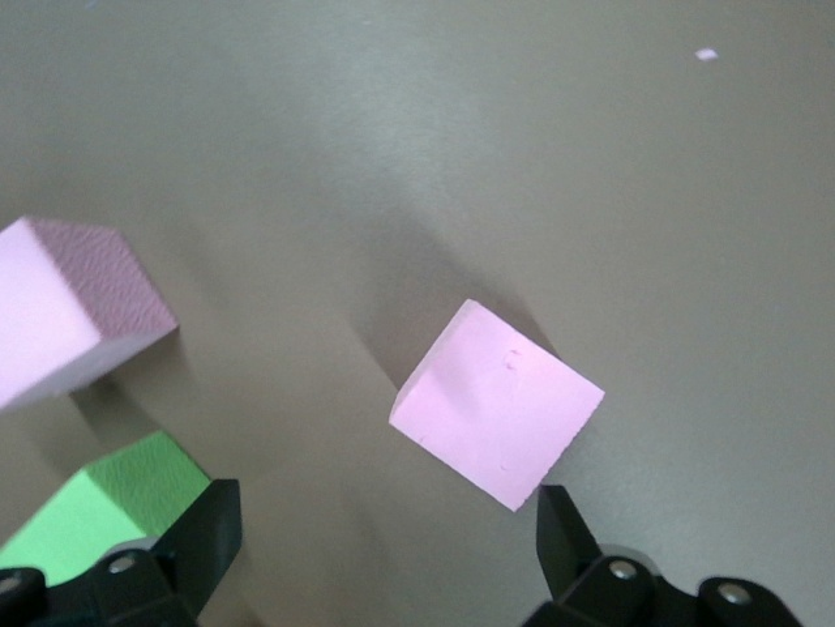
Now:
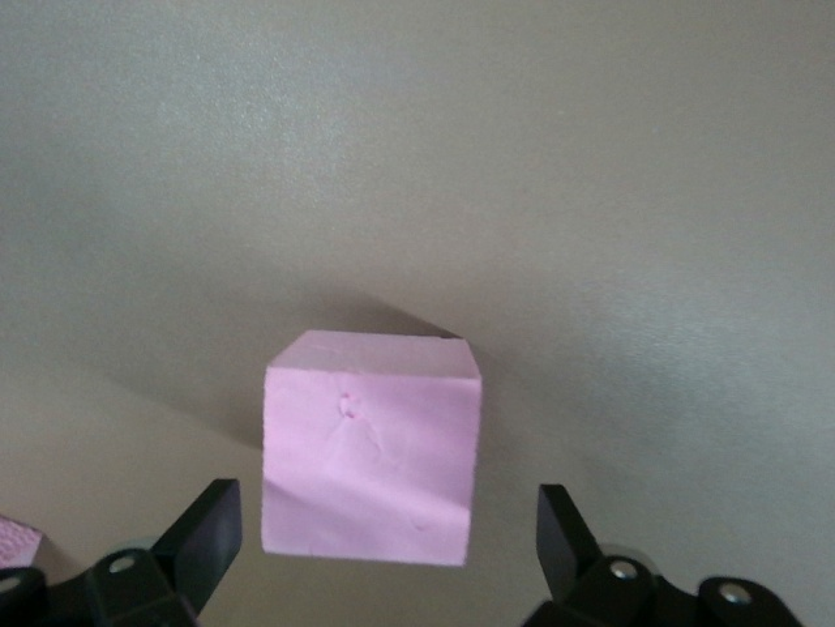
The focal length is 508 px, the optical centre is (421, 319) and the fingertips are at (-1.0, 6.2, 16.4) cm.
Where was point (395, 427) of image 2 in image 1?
[532, 391]
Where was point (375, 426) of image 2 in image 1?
[520, 383]
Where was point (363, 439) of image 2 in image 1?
[506, 386]
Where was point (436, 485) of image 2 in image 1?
[532, 443]
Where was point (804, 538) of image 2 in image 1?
out of view
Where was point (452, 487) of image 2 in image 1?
[542, 451]
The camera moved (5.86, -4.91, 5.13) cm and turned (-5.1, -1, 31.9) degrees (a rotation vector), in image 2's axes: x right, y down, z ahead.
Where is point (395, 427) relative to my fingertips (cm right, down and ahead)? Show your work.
Same point in image 1: (532, 391)
Lens distortion: small
With the camera's turn undone = (532, 391) rotated by (5.1, 1, -31.9) degrees = (550, 276)
Parallax in x = 550 - 395 = 155 px
Pixels from centre = 550 - 421 = 129 px
Depth = (focal length * move right - pixels from centre * move ahead) / parallax = (508 * 5.86 - 129 * 5.13) / 155 = (2976.88 - 661.77) / 155 = 2315.11 / 155 = 14.9 cm
Right of the camera = (x - centre x) * depth / focal length = (395 - 421) * 14.9 / 508 = -0.8 cm
Down from the camera = (y - centre y) * depth / focal length = (427 - 319) * 14.9 / 508 = 3.2 cm
From the fingertips = (right, down, depth) - fingertips = (-0.8, 3.2, 14.9) - (-1.0, 6.2, 16.4) = (0.2, -3.0, -1.5) cm
Between the fingers? no
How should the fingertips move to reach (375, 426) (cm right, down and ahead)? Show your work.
Same point in image 1: (520, 383)
Lens distortion: small
With the camera's turn undone = (520, 383) rotated by (5.1, 1, -31.9) degrees = (535, 276)
Parallax in x = 535 - 375 = 160 px
Pixels from centre = 535 - 421 = 114 px
Depth = (focal length * move right - pixels from centre * move ahead) / parallax = (508 * 5.86 - 114 * 5.13) / 160 = (2976.88 - 584.82) / 160 = 2392.06 / 160 = 15.0 cm
Right of the camera = (x - centre x) * depth / focal length = (375 - 421) * 15.0 / 508 = -1.4 cm
Down from the camera = (y - centre y) * depth / focal length = (426 - 319) * 15.0 / 508 = 3.2 cm
From the fingertips = (right, down, depth) - fingertips = (-1.4, 3.2, 15.0) - (-1.0, 6.2, 16.4) = (-0.4, -3.0, -1.4) cm
Between the fingers? no
